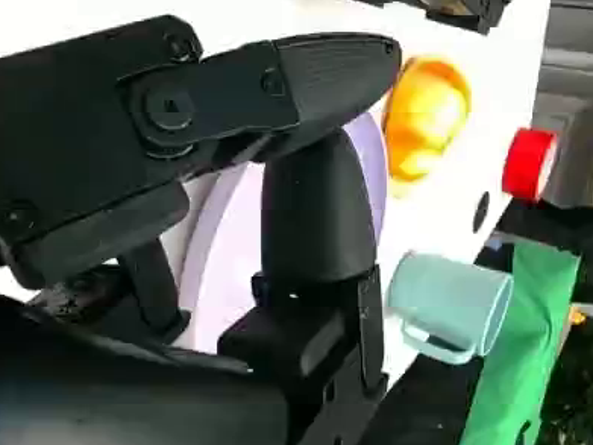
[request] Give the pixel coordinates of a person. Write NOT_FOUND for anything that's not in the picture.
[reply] NOT_FOUND
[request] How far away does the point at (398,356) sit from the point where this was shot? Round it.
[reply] 25 in from the camera.
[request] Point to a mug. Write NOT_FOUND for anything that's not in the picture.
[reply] (446,302)
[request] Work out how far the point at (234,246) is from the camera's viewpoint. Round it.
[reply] About 12 in.
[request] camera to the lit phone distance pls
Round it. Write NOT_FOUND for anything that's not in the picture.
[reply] NOT_FOUND
